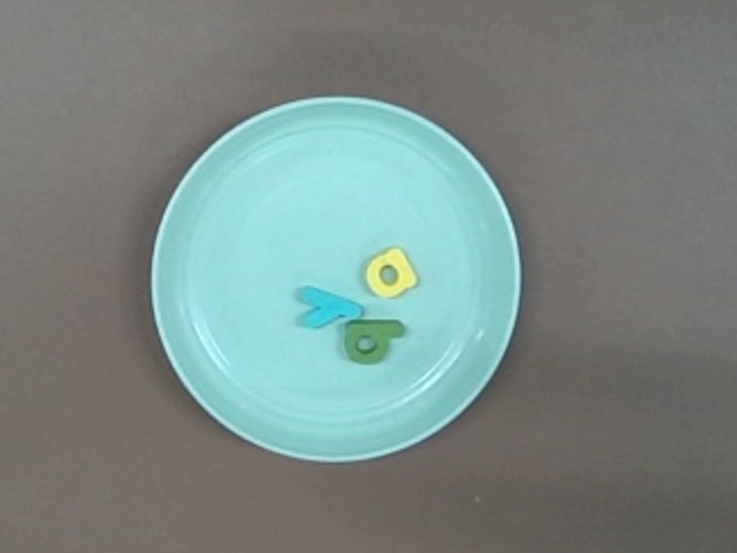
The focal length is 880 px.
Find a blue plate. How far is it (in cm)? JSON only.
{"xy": [325, 182], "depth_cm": 48.1}
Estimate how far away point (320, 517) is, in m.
0.526
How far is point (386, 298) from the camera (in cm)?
49.0
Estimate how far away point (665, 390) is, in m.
0.500
